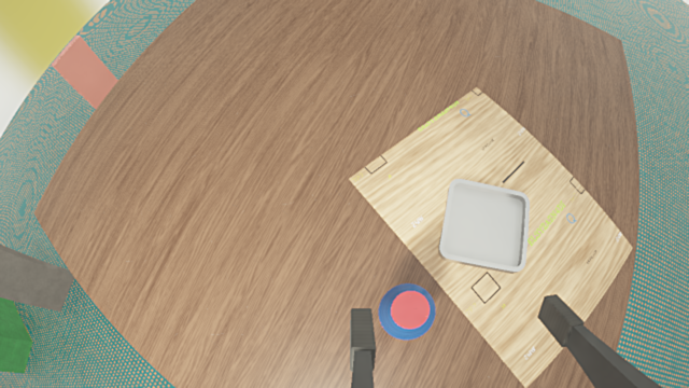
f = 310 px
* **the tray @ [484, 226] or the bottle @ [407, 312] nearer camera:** the bottle
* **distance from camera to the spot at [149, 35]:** 201.4 cm
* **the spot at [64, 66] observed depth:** 123.6 cm
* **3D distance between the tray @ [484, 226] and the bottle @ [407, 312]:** 18.8 cm
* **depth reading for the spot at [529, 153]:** 39.6 cm
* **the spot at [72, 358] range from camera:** 103.5 cm
